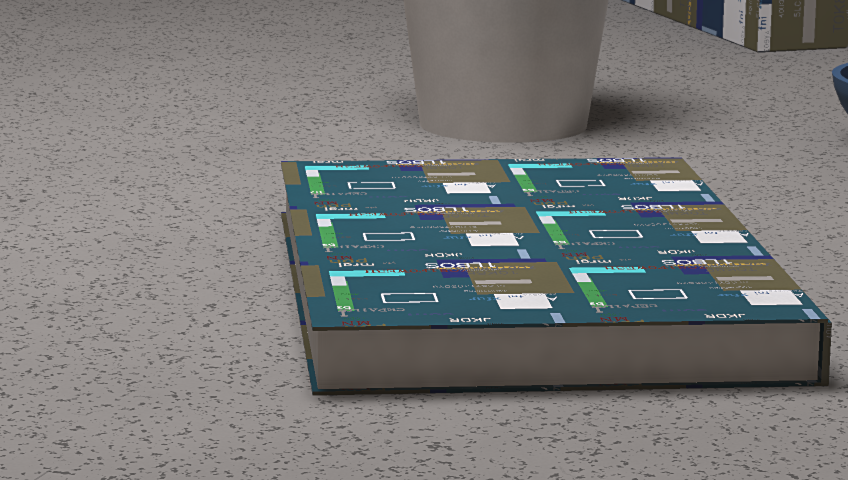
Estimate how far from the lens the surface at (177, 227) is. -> 0.796 m
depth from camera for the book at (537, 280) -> 0.670 m
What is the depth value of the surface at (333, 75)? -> 1.054 m
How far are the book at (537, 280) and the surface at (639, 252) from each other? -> 0.043 m
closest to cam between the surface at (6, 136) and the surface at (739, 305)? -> The surface at (739, 305)
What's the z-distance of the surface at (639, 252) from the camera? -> 0.701 m
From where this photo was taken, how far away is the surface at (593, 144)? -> 0.925 m
